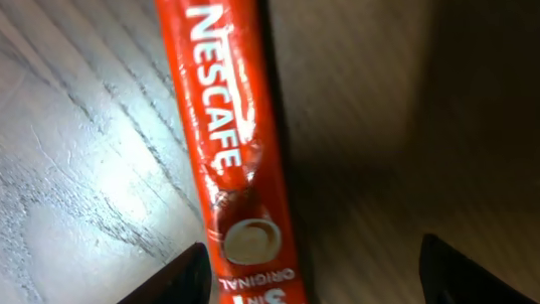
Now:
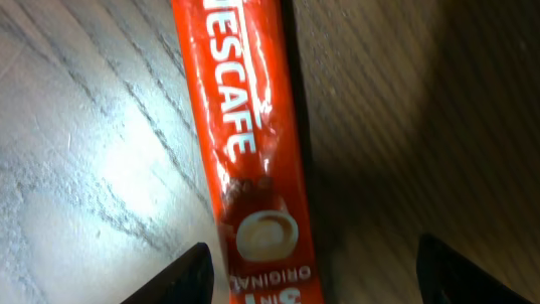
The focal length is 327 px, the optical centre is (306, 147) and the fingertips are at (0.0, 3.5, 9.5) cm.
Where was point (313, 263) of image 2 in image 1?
[296, 265]
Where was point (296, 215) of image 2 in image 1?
[278, 222]
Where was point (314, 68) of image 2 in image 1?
[293, 88]
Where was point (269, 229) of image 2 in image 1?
[255, 235]
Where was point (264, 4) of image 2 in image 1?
[246, 32]
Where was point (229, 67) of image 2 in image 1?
[216, 91]
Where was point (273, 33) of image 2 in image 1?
[254, 58]
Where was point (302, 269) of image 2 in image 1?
[285, 271]
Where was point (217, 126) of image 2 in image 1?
[205, 143]
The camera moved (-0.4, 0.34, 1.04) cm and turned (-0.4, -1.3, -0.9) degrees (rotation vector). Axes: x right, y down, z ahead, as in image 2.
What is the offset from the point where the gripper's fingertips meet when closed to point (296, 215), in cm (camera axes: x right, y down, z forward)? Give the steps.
Match in image 1: (278, 222)
Lens distortion: small
Without the rotation = (278, 222) rotated by (0.4, 1.3, 0.9) degrees = (284, 219)
Disparity in x = 284 − 296 = -12 px
Pixels from centre = 284 − 306 = -22 px
Depth = (focal length × move right − pixels from centre × move ahead) ÷ disparity = (327 × (-0.4) − (-22) × 1.04) ÷ (-12) = (-130.8 − (-22.88)) ÷ (-12) = -107.92 ÷ (-12) = 9.0 cm
Right of the camera = (x − centre x) × depth ÷ focal length = (296 − 306) × 9.0 ÷ 327 = -0.3 cm
Down from the camera = (y − centre y) × depth ÷ focal length = (215 − 147) × 9.0 ÷ 327 = 1.9 cm
From the fingertips = (right, down, depth) − fingertips = (-0.3, 1.9, 9.0) − (0.0, 3.5, 9.5) = (-0.3, -1.6, -0.5) cm
Between the fingers? maybe
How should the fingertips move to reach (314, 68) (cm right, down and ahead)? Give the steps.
Match in image 1: (293, 88)
Lens distortion: small
Without the rotation = (293, 88) rotated by (0.4, 1.3, 0.9) degrees = (301, 86)
Disparity in y = 86 − 68 = 18 px
Pixels from centre = 86 − 147 = -61 px
Depth = (focal length × move down − pixels from centre × move ahead) ÷ disparity = (327 × 0.34 − (-61) × 1.04) ÷ 18 = (111.18 − (-63.44)) ÷ 18 = 174.62 ÷ 18 = 9.7 cm
Right of the camera = (x − centre x) × depth ÷ focal length = (314 − 306) × 9.7 ÷ 327 = 0.2 cm
Down from the camera = (y − centre y) × depth ÷ focal length = (68 − 147) × 9.7 ÷ 327 = -2.3 cm
From the fingertips = (right, down, depth) − fingertips = (0.2, -2.3, 9.7) − (0.0, 3.5, 9.5) = (0.2, -5.8, 0.2) cm
Between the fingers? no
